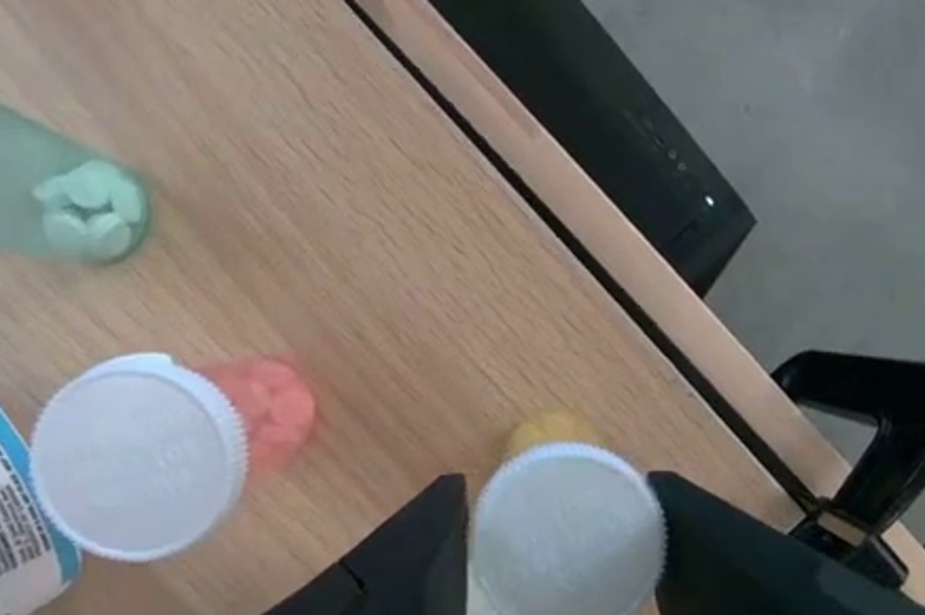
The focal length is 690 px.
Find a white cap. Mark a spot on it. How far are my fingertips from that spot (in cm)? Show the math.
Where the fingertips would meet: at (569, 500), depth ~ 10.9 cm
White cap: at (136, 437), depth ~ 8.8 cm
Ahead = object depth - fingertip depth = 8.8 - 10.9 = -2.1 cm
Right of the fingertips ~ -5.7 cm
Down from the fingertips ~ -1.2 cm
Distance = sqrt(ahead**2 + right**2 + down**2) = sqrt((-2.1)**2 + (-5.7)**2 + (-1.2)**2) = 6.2 cm
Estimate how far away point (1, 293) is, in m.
0.143
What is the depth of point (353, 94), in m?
0.144
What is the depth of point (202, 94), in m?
0.142
